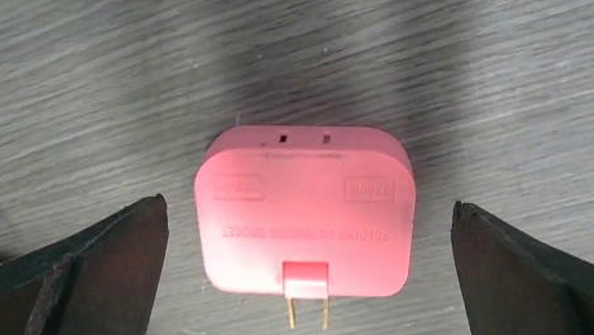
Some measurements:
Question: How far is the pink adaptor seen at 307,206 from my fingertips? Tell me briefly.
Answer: Estimated at 0.2 centimeters.

